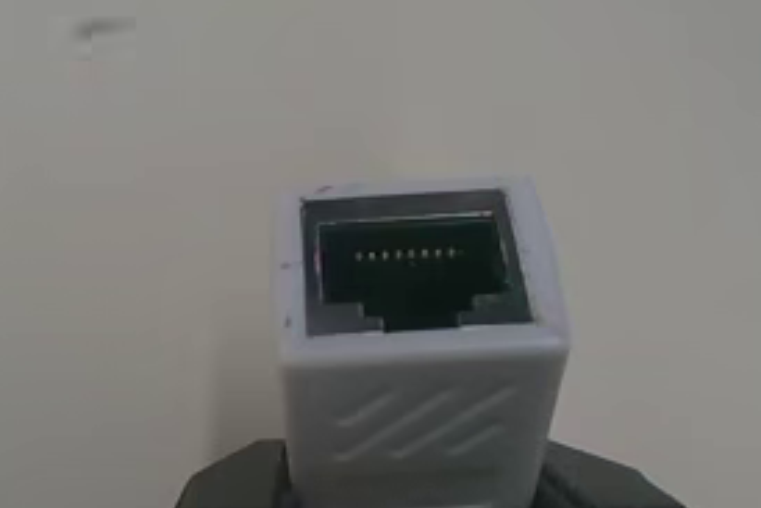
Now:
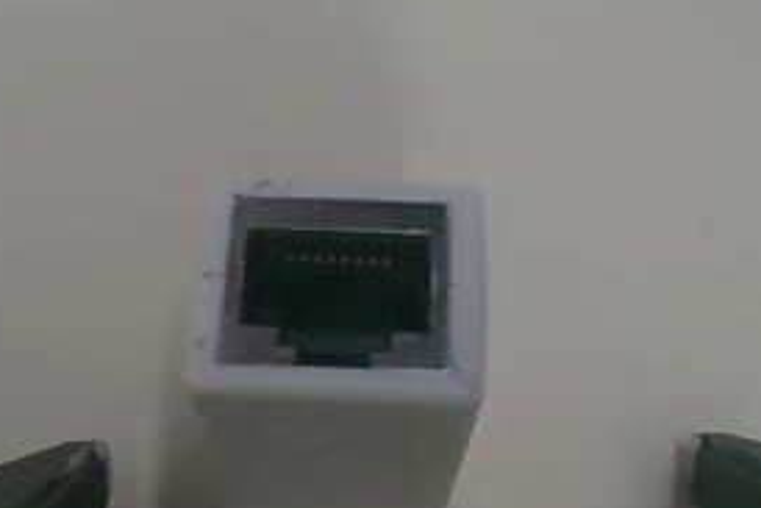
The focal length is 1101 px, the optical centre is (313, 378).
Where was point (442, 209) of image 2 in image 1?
moved
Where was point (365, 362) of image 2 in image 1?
moved
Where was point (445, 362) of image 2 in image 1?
moved
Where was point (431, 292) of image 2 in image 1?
moved
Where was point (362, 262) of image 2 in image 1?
moved
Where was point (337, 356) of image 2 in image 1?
moved
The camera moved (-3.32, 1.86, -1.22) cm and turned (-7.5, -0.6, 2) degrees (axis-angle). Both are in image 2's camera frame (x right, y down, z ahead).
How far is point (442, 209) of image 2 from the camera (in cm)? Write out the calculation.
Same point in image 1: it moved, so can't triangulate
Depth by eye ≈ 8.4 cm
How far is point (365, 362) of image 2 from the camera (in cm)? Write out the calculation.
Same point in image 1: it moved, so can't triangulate
Depth by eye ≈ 8.0 cm
